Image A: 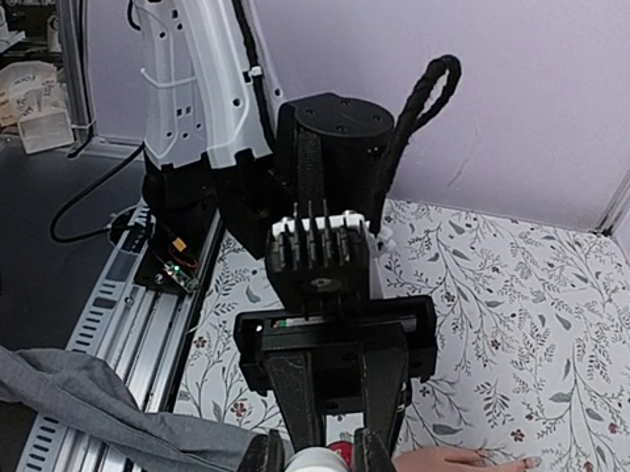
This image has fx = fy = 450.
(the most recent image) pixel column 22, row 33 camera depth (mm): 1033
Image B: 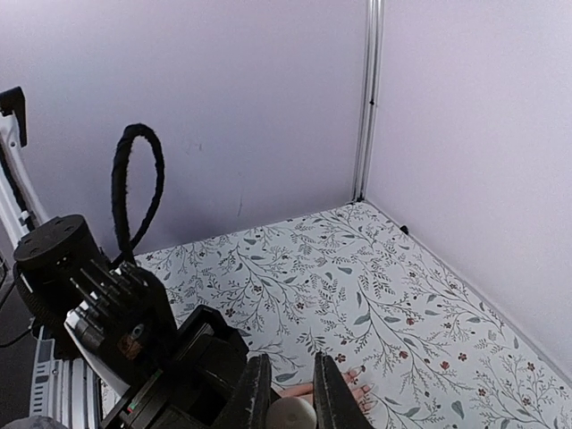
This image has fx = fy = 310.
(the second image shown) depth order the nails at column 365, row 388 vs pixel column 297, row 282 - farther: pixel column 297, row 282
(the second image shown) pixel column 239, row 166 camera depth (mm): 713
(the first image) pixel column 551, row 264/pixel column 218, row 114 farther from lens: pixel column 551, row 264
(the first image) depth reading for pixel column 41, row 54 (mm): 987
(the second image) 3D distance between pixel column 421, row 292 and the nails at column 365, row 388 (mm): 249
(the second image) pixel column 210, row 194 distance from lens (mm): 718
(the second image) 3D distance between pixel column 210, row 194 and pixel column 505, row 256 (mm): 664
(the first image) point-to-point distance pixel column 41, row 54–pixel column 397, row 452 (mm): 1231
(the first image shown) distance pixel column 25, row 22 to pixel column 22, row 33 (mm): 37
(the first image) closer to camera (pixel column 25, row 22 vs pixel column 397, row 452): pixel column 397, row 452
